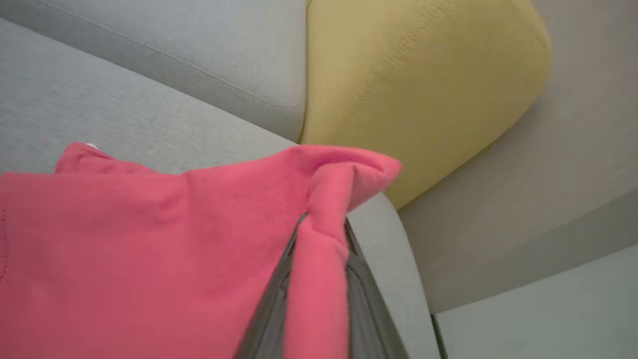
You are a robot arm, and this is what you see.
1. In three-dimensional space, how far apart are point (284, 20) and the yellow cushion at (398, 74)?
About 52.1 cm, straight-line.
2. Camera distance of the yellow cushion at (398, 74)?
Roughly 36.4 cm from the viewpoint.
3. How far off is point (292, 79) from whoever took this picture?
Approximately 53.7 cm.
4. What distance is point (432, 216) from the camera at?
Depth: 54.7 cm.
5. Estimate depth: point (521, 30).
Somewhere near 33.2 cm.
6. Tell me how far into the scene point (74, 142) sits, measured from the camera.
18.1 cm from the camera.
7. Which is closer to where the photo was taken from, point (524, 210) or point (284, 20)?
That would be point (524, 210).
